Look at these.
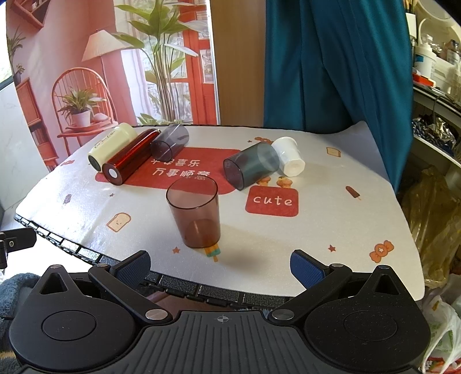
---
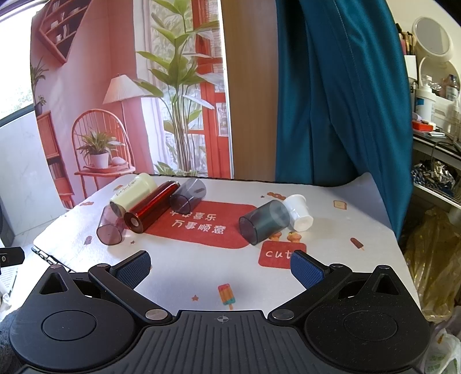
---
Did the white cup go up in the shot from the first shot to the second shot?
no

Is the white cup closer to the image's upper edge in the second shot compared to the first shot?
no

